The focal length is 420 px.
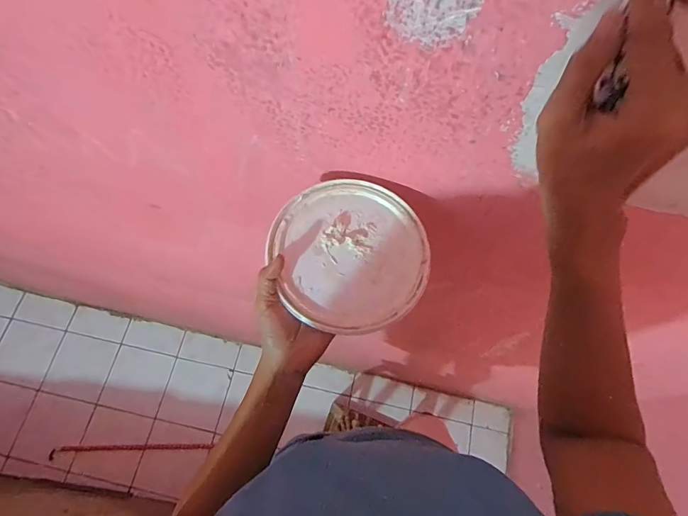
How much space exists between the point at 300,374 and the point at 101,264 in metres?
1.585

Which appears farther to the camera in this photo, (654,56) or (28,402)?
(28,402)

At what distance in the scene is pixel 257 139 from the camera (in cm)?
49.8

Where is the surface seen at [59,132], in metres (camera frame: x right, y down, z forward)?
(-0.422, -0.186, 0.619)

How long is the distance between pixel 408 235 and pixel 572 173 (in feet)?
0.750

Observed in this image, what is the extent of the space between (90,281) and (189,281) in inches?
16.41

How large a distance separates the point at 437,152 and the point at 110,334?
2.316 m

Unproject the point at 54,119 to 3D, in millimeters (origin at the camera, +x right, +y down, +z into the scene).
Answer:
(-413, -198, 596)

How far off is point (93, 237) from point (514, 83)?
1643 mm

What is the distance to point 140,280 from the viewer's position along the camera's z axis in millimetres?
1822

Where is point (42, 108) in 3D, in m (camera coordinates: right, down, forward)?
(-0.415, -0.207, 0.576)

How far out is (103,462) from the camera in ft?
6.703

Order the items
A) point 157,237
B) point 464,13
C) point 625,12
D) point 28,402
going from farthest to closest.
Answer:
1. point 28,402
2. point 157,237
3. point 464,13
4. point 625,12

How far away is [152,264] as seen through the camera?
1743 mm

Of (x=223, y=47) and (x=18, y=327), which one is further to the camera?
(x=18, y=327)

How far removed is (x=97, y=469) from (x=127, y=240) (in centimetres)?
125.1

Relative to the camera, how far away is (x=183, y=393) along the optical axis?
2.216 m

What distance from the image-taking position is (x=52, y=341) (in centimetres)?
223.7

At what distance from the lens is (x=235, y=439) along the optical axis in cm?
43.1

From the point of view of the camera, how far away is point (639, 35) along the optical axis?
0.215 metres

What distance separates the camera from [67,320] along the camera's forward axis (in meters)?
2.283

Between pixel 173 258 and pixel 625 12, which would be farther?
pixel 173 258

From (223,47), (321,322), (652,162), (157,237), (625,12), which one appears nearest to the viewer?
(625,12)
